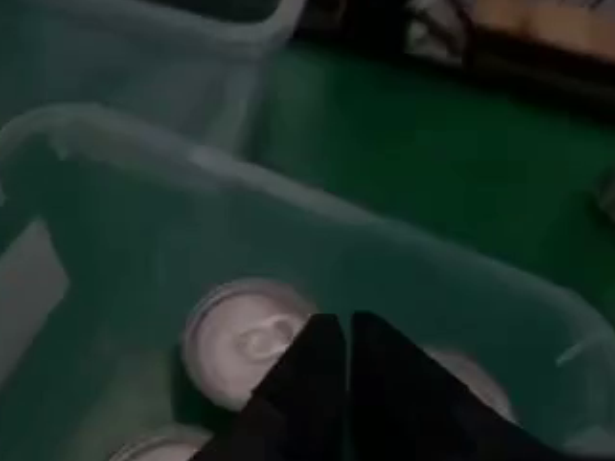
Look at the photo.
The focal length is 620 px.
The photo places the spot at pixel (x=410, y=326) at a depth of 27.5 cm.
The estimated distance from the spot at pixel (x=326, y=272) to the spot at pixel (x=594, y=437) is 11.8 cm.
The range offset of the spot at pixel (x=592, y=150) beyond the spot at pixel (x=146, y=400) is 19.3 cm.
